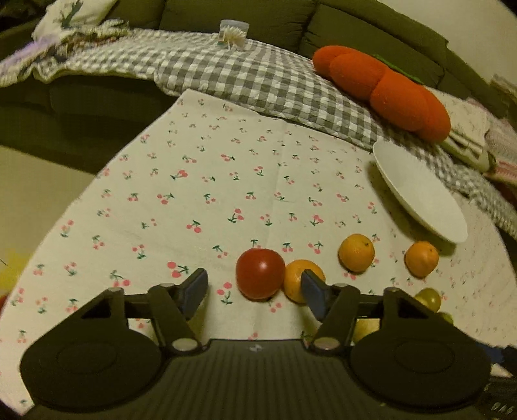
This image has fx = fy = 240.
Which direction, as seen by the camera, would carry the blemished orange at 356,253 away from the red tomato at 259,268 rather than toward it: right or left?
right

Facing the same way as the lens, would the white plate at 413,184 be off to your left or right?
right

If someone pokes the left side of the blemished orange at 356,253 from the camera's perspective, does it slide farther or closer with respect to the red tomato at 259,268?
farther

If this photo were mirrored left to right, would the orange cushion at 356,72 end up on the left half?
yes

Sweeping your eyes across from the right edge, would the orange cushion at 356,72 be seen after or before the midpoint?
before

